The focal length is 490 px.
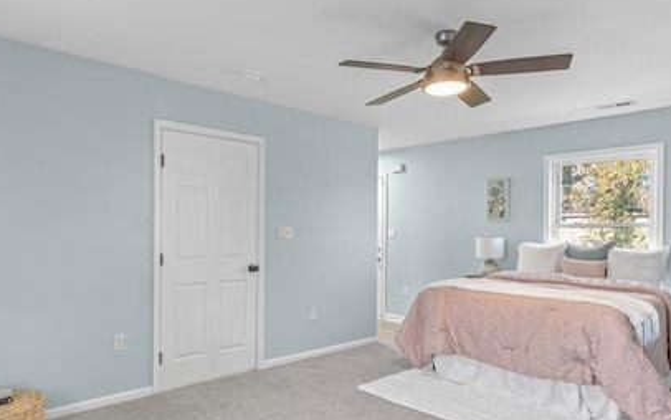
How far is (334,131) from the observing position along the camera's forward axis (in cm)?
508

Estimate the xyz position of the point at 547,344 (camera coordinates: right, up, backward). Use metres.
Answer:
(1.41, -0.90, -3.24)

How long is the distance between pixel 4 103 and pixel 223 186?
1.62 m

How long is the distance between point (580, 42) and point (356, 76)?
1.48 m

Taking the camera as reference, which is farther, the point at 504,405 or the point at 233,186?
the point at 233,186

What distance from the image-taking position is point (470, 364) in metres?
3.77

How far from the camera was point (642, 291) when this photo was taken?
3.80m

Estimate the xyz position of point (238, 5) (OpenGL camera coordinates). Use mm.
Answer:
(-505, 1053, -2608)

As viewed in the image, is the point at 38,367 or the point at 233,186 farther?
the point at 233,186

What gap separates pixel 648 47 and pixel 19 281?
4183mm

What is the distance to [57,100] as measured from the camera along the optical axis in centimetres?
323

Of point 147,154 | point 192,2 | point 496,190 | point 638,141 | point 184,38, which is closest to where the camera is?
point 192,2

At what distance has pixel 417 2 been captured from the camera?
254cm

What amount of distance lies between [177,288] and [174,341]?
413 millimetres

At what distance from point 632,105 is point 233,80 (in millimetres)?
3494

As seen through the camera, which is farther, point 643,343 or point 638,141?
point 638,141

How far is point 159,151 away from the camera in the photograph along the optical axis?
371cm

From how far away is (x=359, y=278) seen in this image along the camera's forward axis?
5.27m

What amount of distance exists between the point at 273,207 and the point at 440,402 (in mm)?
2187

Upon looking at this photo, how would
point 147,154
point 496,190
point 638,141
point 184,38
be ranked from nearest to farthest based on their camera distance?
point 184,38, point 147,154, point 638,141, point 496,190

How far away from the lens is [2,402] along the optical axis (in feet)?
8.62

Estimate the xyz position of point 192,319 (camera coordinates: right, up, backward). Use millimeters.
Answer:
(-1152, -889, -3874)

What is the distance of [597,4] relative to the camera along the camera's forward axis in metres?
2.57
